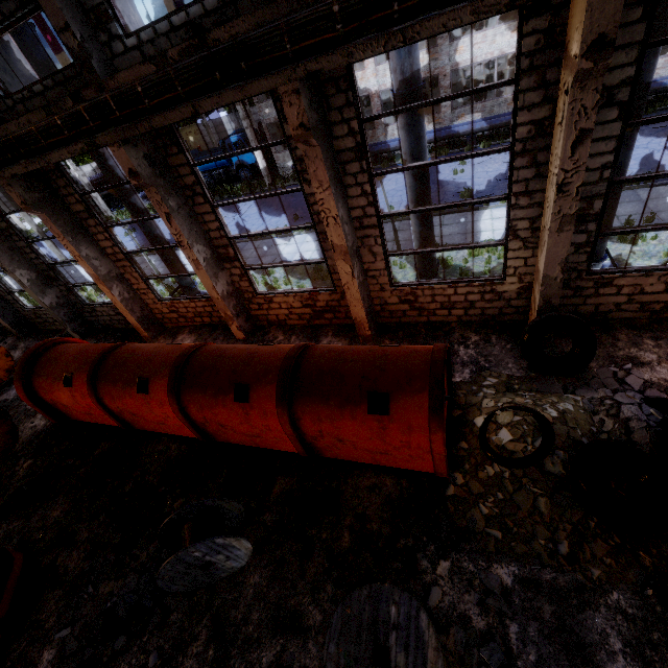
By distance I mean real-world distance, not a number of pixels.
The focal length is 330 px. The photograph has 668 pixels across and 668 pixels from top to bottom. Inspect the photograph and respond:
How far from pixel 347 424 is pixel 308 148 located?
5442 millimetres

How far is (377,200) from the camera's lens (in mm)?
7801

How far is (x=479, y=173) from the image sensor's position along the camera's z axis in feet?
59.1

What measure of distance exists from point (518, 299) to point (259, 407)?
6.88 m

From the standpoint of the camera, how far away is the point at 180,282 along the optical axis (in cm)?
1322

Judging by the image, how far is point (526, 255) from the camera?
7.68 meters

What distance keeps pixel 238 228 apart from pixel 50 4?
15.8 meters

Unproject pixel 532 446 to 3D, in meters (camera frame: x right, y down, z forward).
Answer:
(3.57, 2.02, 6.00)

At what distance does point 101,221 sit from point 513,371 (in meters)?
12.9

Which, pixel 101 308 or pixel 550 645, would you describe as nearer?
pixel 550 645

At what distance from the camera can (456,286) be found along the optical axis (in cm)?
875

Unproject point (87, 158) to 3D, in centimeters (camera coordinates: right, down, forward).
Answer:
(-4058, -2891, 5491)

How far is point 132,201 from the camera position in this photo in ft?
36.7

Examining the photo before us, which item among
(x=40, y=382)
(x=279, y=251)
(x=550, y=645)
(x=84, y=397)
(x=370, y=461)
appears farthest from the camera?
(x=279, y=251)

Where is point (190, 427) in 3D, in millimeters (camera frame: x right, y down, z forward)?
(-3599, 2342, 8375)

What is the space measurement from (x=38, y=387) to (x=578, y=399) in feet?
47.0

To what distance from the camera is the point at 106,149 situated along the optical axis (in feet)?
34.0

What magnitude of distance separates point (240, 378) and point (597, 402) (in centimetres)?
738

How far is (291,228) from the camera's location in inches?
352

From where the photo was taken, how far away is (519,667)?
449cm

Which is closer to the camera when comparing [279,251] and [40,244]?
[279,251]

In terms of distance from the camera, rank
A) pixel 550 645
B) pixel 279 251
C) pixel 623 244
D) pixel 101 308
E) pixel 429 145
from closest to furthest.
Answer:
pixel 550 645 < pixel 623 244 < pixel 101 308 < pixel 279 251 < pixel 429 145

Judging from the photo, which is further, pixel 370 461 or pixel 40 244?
pixel 40 244
